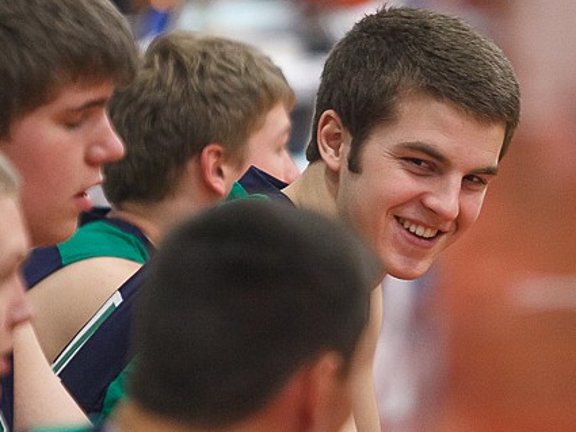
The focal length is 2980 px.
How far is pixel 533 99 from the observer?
3330cm

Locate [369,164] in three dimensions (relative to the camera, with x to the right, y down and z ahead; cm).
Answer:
(15, -10, 557)

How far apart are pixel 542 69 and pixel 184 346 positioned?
32992mm

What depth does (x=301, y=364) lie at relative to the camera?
10.4 feet

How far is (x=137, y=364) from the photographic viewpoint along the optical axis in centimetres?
328

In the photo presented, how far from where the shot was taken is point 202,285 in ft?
10.3

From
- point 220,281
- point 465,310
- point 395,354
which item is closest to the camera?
point 220,281

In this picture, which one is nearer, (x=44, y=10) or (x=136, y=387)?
(x=136, y=387)

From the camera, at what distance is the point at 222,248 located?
3177mm

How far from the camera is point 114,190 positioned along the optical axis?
258 inches

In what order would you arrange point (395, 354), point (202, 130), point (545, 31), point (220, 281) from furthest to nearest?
point (545, 31) → point (395, 354) → point (202, 130) → point (220, 281)

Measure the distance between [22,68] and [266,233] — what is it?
163cm

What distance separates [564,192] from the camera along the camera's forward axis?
2574cm

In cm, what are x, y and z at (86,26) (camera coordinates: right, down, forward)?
(-33, -31, 488)

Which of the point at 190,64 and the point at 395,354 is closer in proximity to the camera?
the point at 190,64

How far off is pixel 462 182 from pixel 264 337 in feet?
8.12

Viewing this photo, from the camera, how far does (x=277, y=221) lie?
3.22 metres

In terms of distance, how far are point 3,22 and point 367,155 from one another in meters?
0.98

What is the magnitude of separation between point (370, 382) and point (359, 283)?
2396mm

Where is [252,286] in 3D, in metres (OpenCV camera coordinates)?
(-0.04, 0.07, 3.13)

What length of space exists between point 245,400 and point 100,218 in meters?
3.46

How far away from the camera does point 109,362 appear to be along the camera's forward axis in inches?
216

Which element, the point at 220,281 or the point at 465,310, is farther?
the point at 465,310
